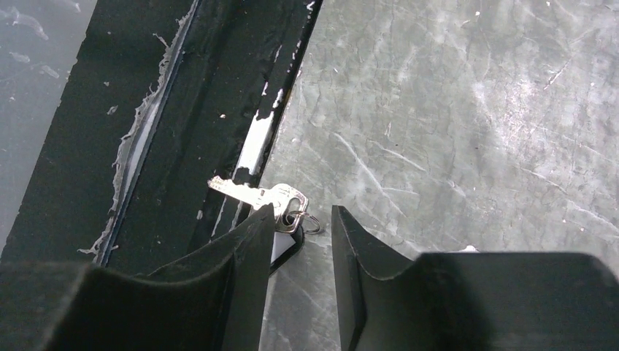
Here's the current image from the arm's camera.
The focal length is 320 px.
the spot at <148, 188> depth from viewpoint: 6.7 in
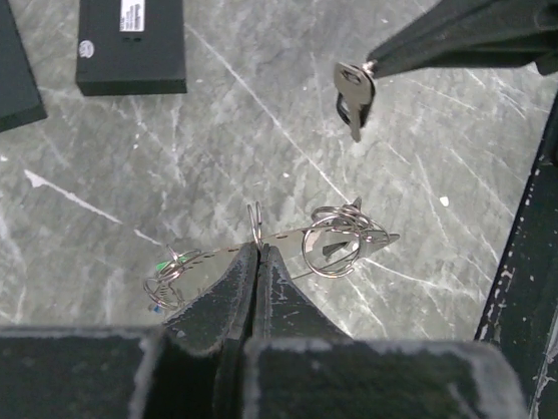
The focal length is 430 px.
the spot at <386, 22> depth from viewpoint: 19.2 in
